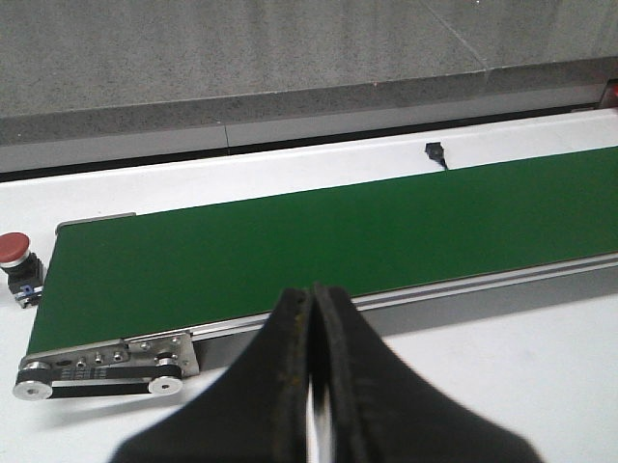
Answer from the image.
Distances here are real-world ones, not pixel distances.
The vector from the point at (124, 241) to the point at (98, 443) has a length of 17.8 cm.
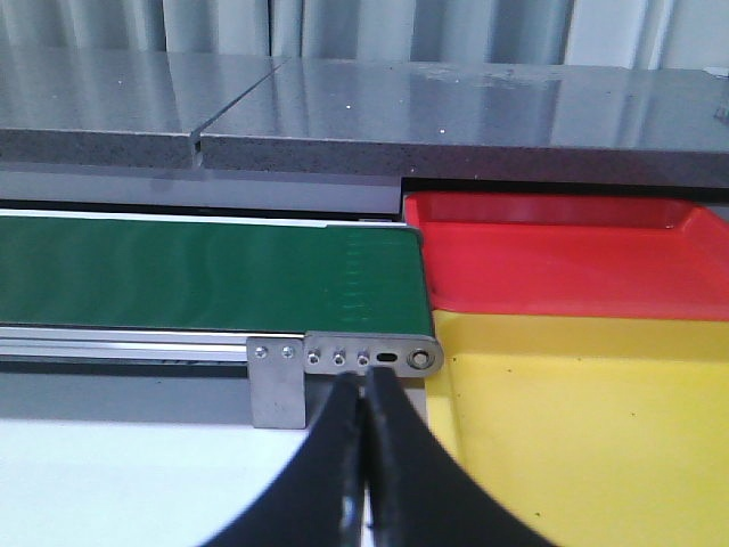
The vector from the point at (113, 21) to the point at (505, 393) has a length of 117.9 cm.
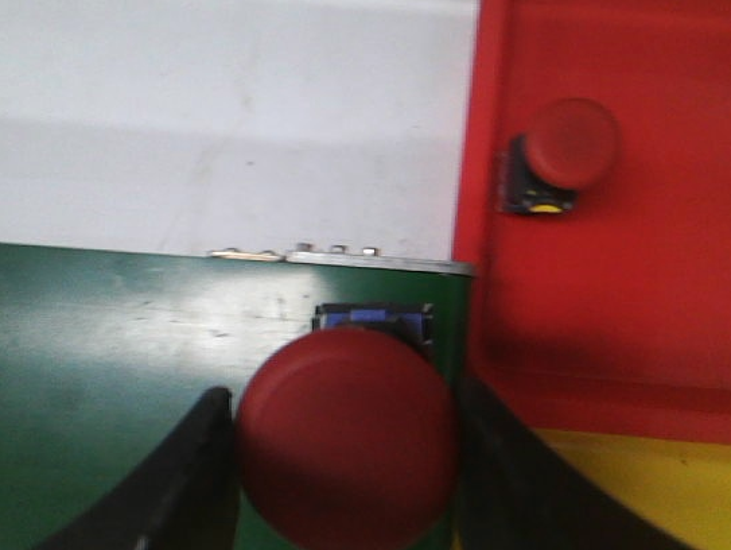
The vector from the point at (102, 530) to the point at (628, 454) has a length of 30.4 cm.
